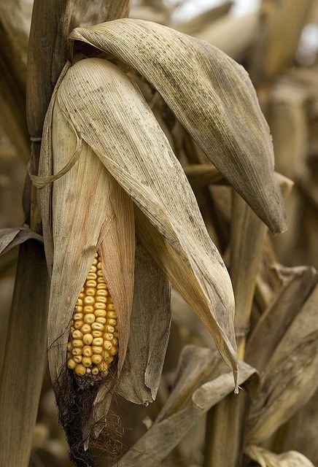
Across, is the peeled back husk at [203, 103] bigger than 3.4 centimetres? Yes.
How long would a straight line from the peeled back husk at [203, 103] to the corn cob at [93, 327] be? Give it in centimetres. The distance separating the peeled back husk at [203, 103] and the corn cob at [93, 327] is roughly 16.0 centimetres.
